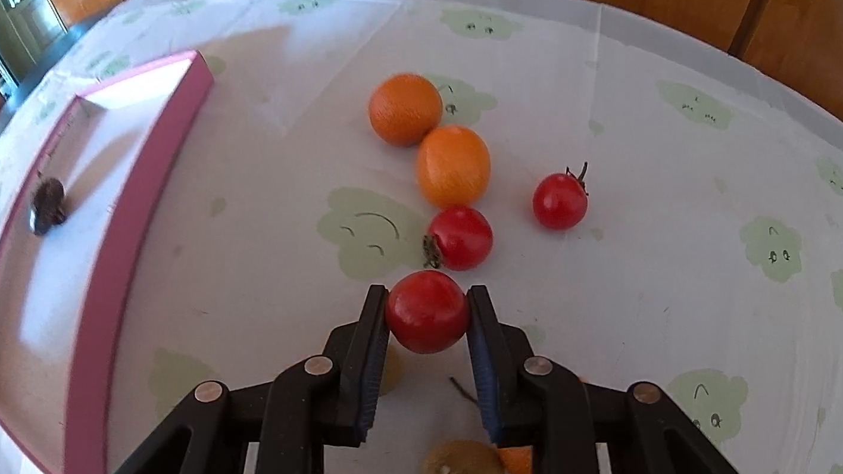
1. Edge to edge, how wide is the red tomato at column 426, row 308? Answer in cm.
2.5
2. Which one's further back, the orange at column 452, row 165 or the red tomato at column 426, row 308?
orange
